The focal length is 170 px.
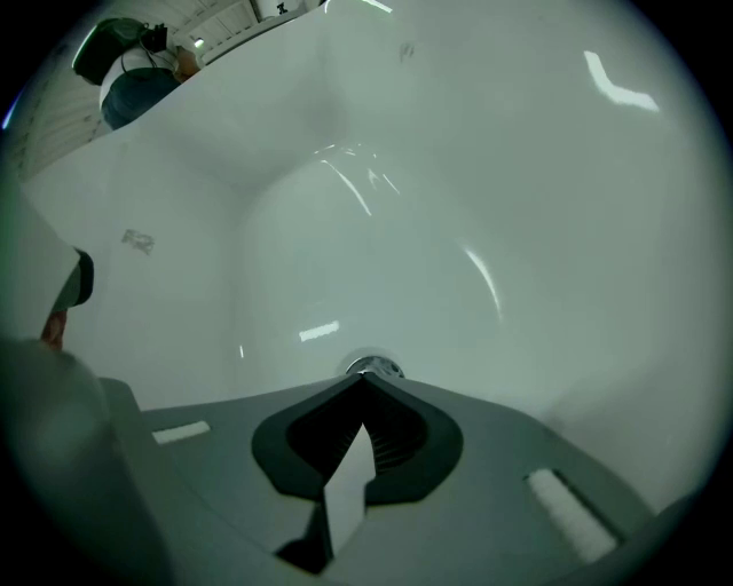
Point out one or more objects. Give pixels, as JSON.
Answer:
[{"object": "stopper", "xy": [372, 369]}]

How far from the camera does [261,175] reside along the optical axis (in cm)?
44.8
